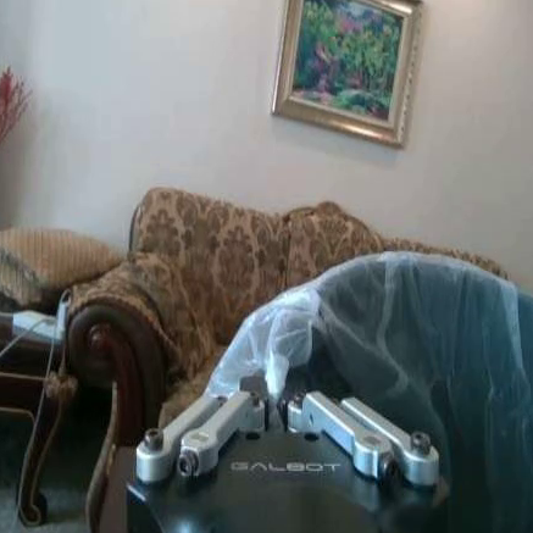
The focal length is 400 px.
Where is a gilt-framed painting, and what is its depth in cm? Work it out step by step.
Position in the image: (351, 31)
Opposite edges: (282, 42), (416, 62)
Span in the image = sqrt((416 - 282)^2 + (62 - 42)^2) = 135 px
Physical span ≈ 81.4 cm
Distance from the camera = focal length * physical span / span in the image = 400 * 81.4 / 135 = 241.2 cm
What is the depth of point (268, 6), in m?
2.211
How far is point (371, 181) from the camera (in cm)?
238.8
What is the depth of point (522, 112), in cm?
254.2
